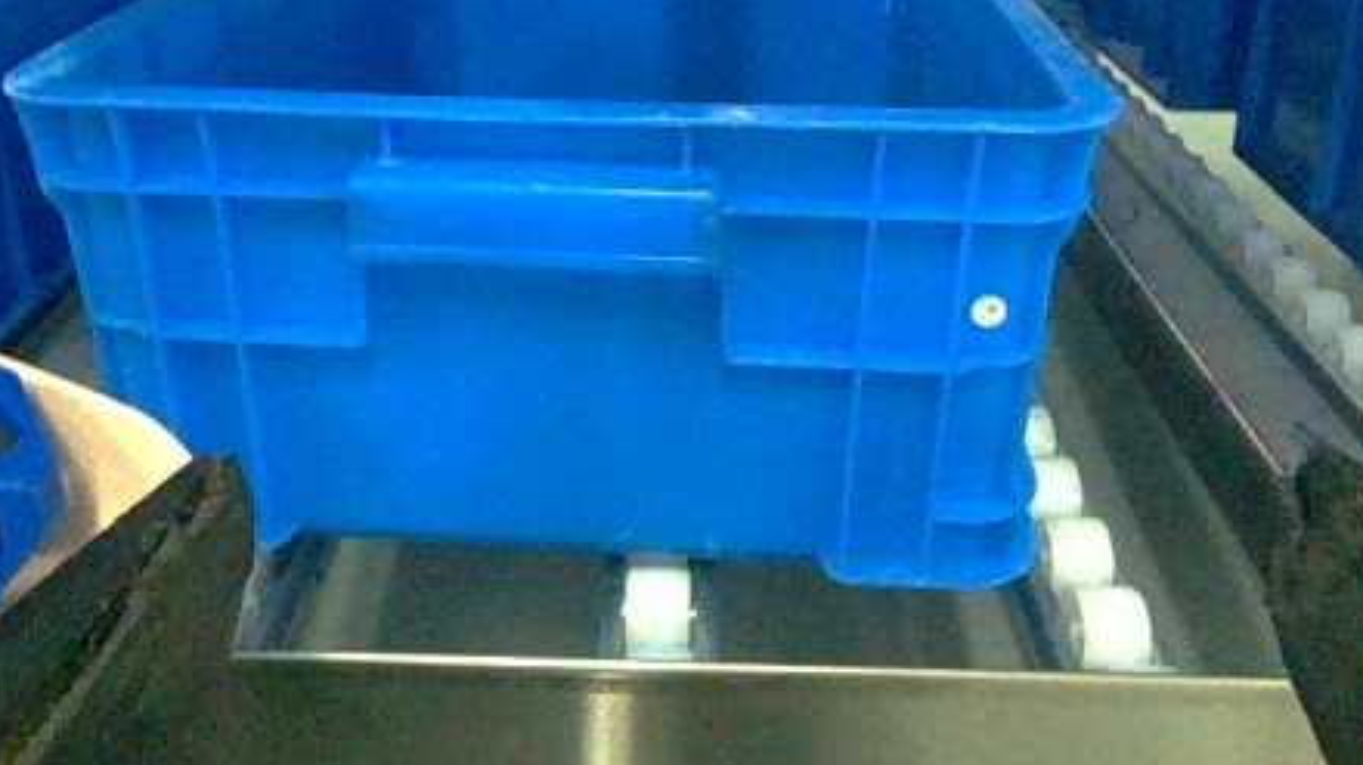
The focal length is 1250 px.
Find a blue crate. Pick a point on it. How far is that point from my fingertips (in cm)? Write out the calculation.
Where the fingertips would meet: pixel (742, 504), depth ≈ 10.1 cm
Blue crate: pixel (546, 209), depth ≈ 33.1 cm
Ahead = object depth - fingertip depth = 33.1 - 10.1 = 23.0 cm
Right of the fingertips ≈ -3.2 cm
Down from the fingertips ≈ -2.7 cm
Straight-line distance = √(ahead² + right² + down²) = √(23.0² + (-3.2)² + (-2.7)²) = 23.4 cm
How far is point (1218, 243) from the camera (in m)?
0.67
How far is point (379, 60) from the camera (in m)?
0.70
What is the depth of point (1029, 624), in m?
0.42
